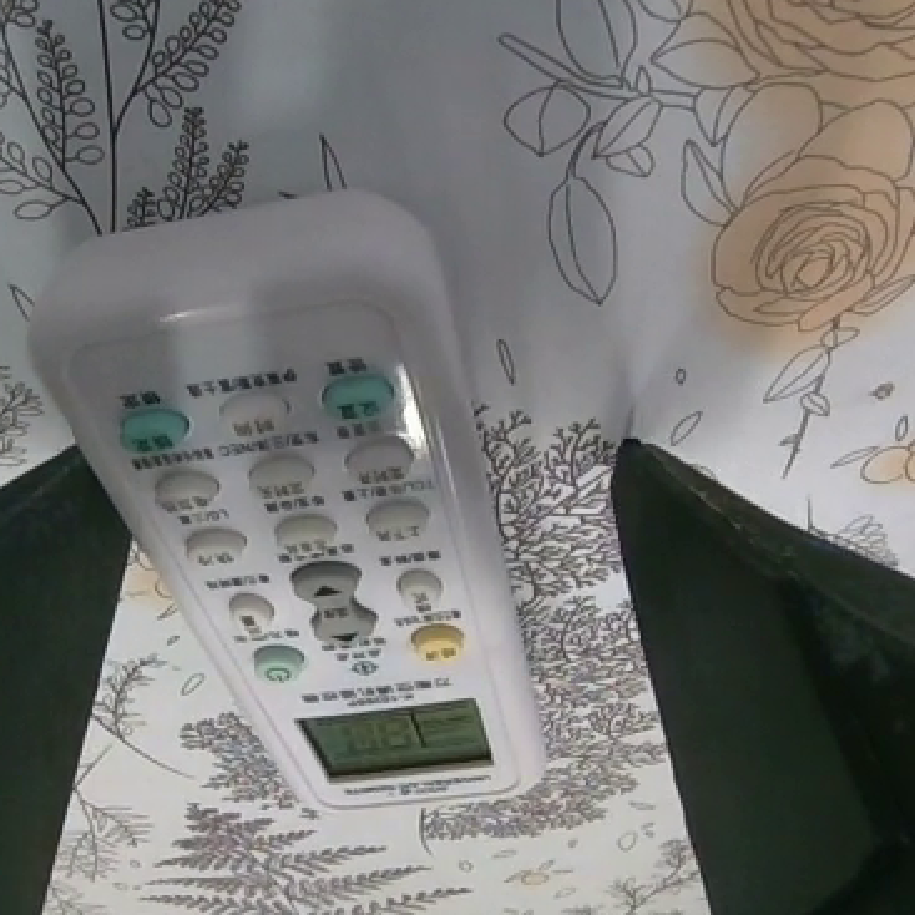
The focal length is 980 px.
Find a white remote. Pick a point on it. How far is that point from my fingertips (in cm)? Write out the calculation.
Where the fingertips would meet: at (372, 464), depth ≈ 14.9 cm
White remote: at (248, 367), depth ≈ 11.2 cm
Ahead = object depth − fingertip depth = 11.2 − 14.9 = -3.7 cm
Right of the fingertips ≈ -1.4 cm
Down from the fingertips ≈ -1.5 cm
Distance = √(ahead² + right² + down²) = √((-3.7)² + (-1.4)² + (-1.5)²) = 4.2 cm
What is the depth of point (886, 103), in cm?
11.4
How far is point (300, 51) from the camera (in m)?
0.110
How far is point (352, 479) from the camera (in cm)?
12.4
